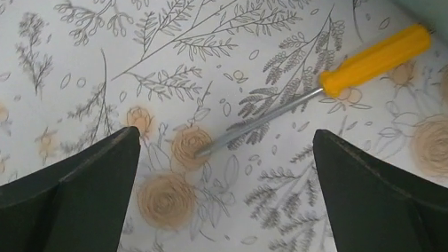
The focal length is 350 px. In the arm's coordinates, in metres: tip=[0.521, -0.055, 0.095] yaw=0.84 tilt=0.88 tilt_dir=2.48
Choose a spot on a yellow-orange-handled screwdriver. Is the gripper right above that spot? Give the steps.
Yellow-orange-handled screwdriver: at (377, 59)
Spot straight below the gripper: (237, 122)
Offset right in the image ≈ 0.083 m
Offset up in the image ≈ 0.039 m
Image right, in the arm's axes = (cos(yaw), sin(yaw)) = (cos(0.84), sin(0.84)) = (0.667, 0.745)
Image up, in the arm's axes = (-sin(yaw), cos(yaw)) = (-0.745, 0.667)
Move = offset right × image right + offset up × image up = 0.083 × (0.667, 0.745) + 0.039 × (-0.745, 0.667) = (0.026, 0.088) m
New position = tip + move = (0.521, -0.055) + (0.026, 0.088) = (0.547, 0.033) m
Distance to move = √(0.026² + 0.088²) = 0.092 m
Lined up (within 0.02 m)? 0.092 ≥ 0.02, so no
